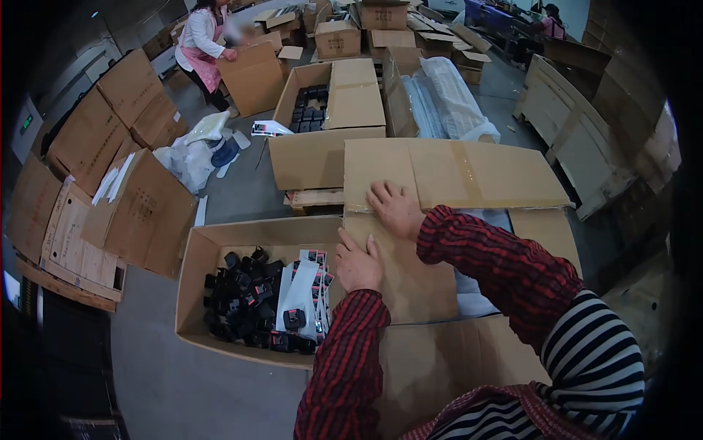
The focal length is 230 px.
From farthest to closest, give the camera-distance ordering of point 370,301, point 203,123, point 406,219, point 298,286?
point 203,123 > point 298,286 > point 406,219 > point 370,301

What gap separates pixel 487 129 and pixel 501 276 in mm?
697

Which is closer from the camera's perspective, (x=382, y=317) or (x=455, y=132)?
(x=382, y=317)

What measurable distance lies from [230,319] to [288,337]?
10.89 inches

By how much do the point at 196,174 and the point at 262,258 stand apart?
86.2 centimetres

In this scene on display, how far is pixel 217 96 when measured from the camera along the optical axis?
1432mm

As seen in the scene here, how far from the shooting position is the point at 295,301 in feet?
2.69

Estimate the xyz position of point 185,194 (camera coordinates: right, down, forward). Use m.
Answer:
(-0.895, -0.169, 1.017)

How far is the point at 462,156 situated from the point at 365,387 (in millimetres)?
574

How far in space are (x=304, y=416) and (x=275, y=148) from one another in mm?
866

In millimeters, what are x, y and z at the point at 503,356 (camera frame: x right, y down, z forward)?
(310, 260, 304)

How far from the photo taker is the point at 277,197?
111.3cm

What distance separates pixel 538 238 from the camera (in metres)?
0.43

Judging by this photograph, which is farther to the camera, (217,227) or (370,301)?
(217,227)

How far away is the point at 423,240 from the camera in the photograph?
1.188 feet

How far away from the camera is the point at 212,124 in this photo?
1.04 meters

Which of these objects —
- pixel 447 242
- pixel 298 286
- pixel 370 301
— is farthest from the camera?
pixel 298 286

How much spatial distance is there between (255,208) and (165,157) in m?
0.79

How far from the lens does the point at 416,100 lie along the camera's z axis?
3.507 ft

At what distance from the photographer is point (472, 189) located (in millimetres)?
482

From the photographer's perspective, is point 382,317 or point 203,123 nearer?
point 382,317

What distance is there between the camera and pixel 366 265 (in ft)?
1.39

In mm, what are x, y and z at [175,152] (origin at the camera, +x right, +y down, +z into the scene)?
(-1119, -470, 1111)
